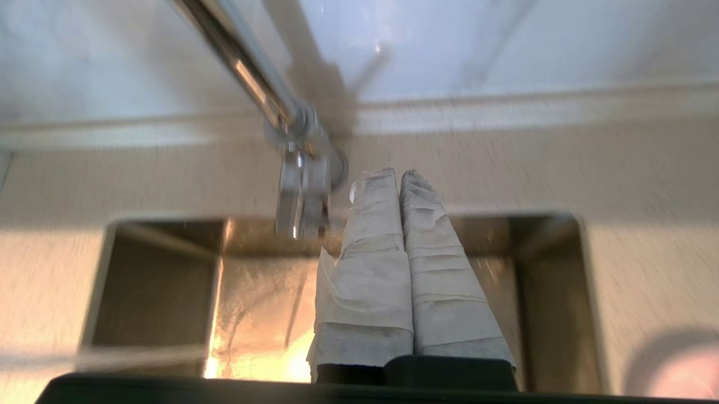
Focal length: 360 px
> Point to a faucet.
(297, 169)
